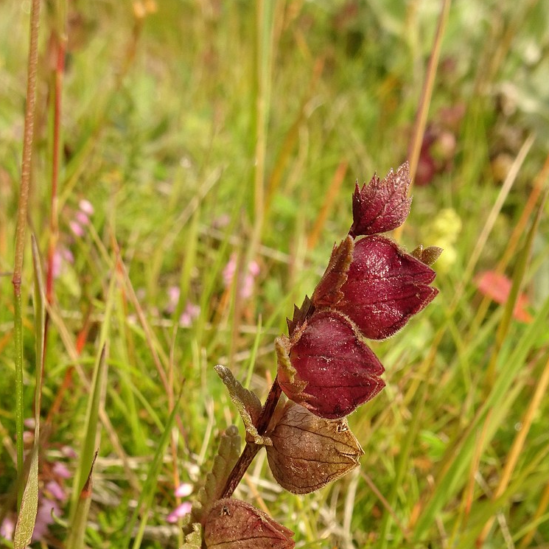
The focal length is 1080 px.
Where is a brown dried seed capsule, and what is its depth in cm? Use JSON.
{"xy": [309, 449], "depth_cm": 14.6}
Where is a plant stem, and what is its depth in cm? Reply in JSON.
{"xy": [253, 446], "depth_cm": 14.8}
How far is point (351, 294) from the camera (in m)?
0.142
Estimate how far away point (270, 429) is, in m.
0.150
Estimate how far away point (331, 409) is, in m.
0.142
